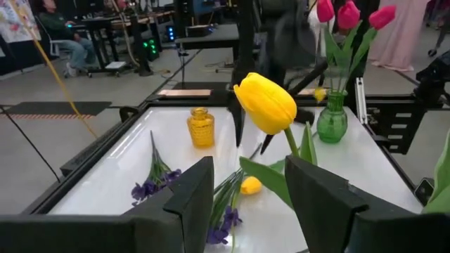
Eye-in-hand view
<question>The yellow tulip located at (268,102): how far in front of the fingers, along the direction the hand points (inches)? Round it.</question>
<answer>2</answer>
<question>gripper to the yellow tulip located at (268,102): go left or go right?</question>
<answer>right</answer>
